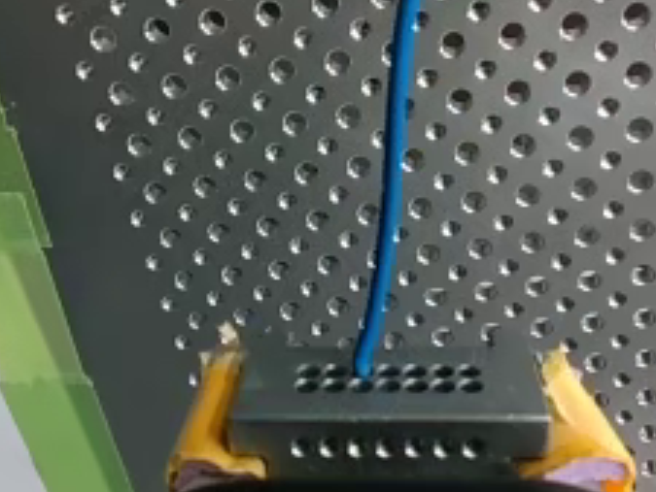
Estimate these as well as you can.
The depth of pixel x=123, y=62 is 31.7 cm.
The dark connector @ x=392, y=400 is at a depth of 11.3 cm.
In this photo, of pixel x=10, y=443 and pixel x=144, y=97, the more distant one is pixel x=10, y=443.
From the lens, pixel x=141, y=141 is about 33.5 cm away.
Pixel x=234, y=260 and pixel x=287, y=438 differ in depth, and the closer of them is pixel x=287, y=438.
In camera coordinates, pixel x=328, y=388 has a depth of 11.8 cm.
